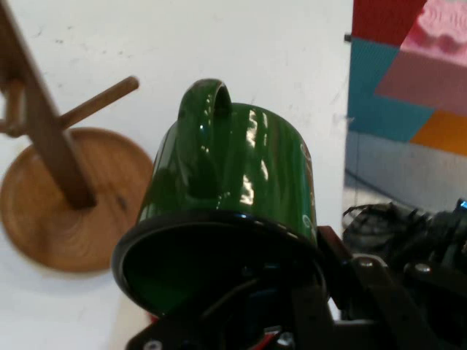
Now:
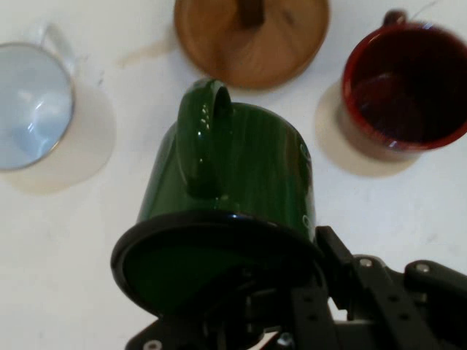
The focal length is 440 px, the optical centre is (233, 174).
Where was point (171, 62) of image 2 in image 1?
out of view
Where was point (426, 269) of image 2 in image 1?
on the gripper
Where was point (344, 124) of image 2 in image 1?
hidden
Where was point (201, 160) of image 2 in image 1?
moved
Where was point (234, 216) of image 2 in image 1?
moved
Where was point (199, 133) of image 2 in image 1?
moved
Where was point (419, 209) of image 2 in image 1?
out of view
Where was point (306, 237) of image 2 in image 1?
on the gripper
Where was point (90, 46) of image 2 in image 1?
out of view
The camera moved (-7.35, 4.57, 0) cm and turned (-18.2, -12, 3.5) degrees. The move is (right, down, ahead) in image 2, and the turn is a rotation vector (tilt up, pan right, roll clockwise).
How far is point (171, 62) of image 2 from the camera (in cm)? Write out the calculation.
Match in image 1: out of view, so can't triangulate
Depth ≈ 44.8 cm
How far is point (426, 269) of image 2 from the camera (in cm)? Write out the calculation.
Match in image 1: it moves with the camera, so can't triangulate
Depth ≈ 13.9 cm
